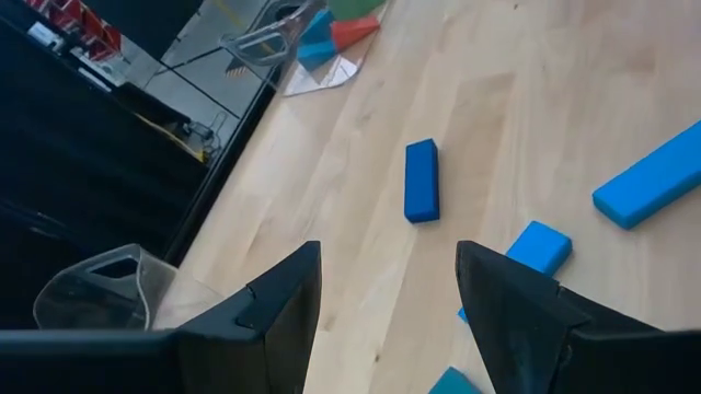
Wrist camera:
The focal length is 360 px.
The estimated depth of the surface at <497, 367> from the camera is 3 in.
In this image, the depth of the surface at <610, 208> is roughly 8 in.
As the crow flies, the surface at <528, 372> to the surface at <202, 33> is 182 in.
Taking depth into account, the surface at <497, 367> and the surface at <610, 208> are 7 in apart.
Measured in 3D, the distance from the surface at <622, 229> to the surface at <399, 114> is 9 in.
Relative to the camera, the surface at <528, 372> sits at a depth of 3 in.
The camera sees the surface at <67, 243> at a depth of 46 in.
Measured from the camera, the closer of the surface at <202, 33> and the surface at <399, 114> is the surface at <399, 114>.
